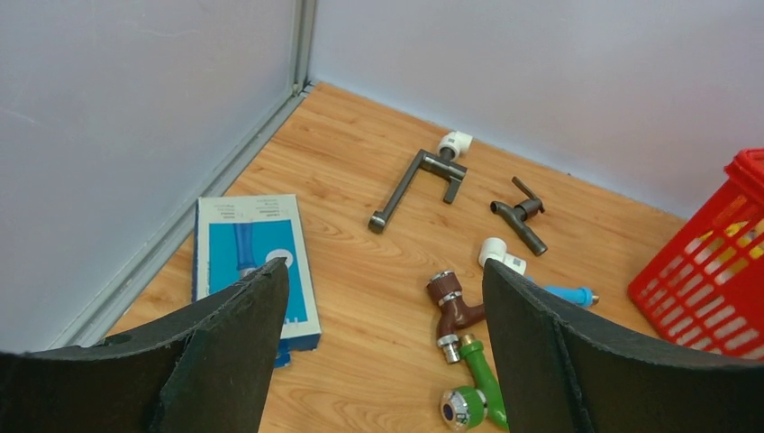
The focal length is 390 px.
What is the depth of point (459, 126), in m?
0.76
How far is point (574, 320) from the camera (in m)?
0.09
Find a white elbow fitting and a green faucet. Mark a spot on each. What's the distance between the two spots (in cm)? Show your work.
White elbow fitting: at (495, 247), depth ≈ 51.9 cm
Green faucet: at (470, 405), depth ≈ 36.3 cm
Offset in the image plane ≈ 15.2 cm
Depth offset = 51.9 - 36.3 = 15.6 cm
Straight-line distance = √(offset in the image plane² + depth offset²) = √(15.2² + 15.6²) = 21.8 cm
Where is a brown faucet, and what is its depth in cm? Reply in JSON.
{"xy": [459, 316], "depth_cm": 44.4}
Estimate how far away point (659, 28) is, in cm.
57.6
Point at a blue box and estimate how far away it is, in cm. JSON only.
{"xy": [248, 225], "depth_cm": 44.2}
